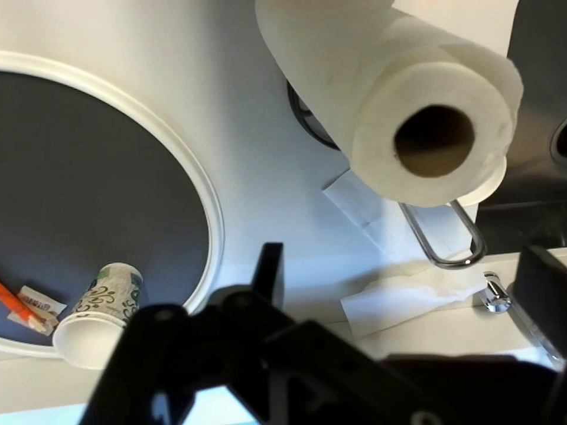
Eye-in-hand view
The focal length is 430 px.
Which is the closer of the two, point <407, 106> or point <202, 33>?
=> Point <407, 106>
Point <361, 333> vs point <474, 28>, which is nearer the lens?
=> Point <474, 28>
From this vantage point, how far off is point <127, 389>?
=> 8.6cm
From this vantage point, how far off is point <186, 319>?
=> 11.0cm
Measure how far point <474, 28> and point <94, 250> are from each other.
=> 56.1cm
